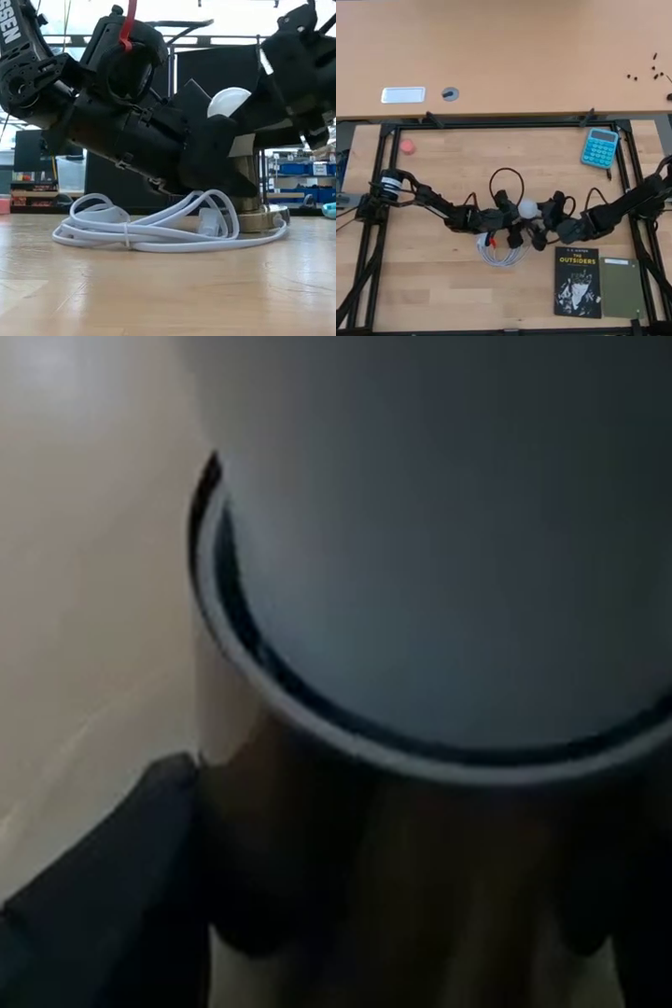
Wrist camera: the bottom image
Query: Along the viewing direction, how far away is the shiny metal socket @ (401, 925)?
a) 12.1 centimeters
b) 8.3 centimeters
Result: b) 8.3 centimeters
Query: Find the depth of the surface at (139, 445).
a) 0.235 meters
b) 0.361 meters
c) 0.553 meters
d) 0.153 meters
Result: a) 0.235 meters
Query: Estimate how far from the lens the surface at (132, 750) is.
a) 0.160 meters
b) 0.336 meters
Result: a) 0.160 meters
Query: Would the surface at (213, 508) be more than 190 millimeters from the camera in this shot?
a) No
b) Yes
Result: a) No
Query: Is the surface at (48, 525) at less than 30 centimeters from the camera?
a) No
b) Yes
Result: b) Yes
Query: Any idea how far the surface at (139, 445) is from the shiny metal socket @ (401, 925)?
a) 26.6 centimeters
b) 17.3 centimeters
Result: b) 17.3 centimeters
